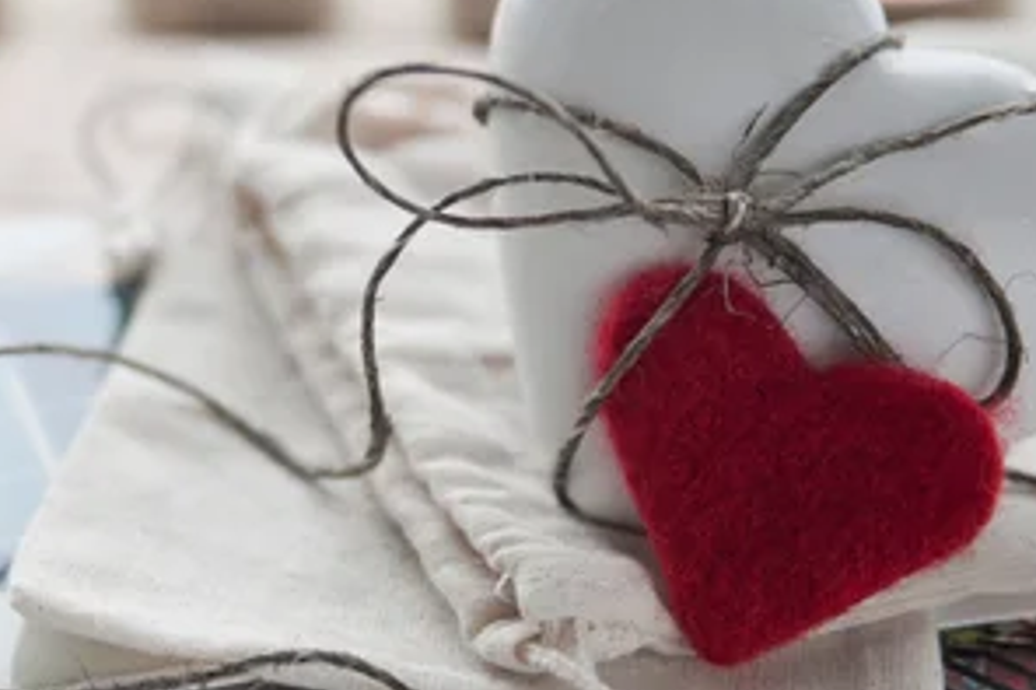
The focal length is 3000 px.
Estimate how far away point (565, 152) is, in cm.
34.8
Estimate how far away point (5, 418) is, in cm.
40.0
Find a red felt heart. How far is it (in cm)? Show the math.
Location: (782, 467)
Edge pixels: (596, 366), (950, 555)
Span in pixels = √((950 − 596)² + (555 − 366)²) = 401 px
Real span ≈ 4.6 cm
Depth = focal length × real span / span in pixels = 3000 × 4.6 / 401 = 34.4 cm
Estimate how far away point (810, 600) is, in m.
0.341
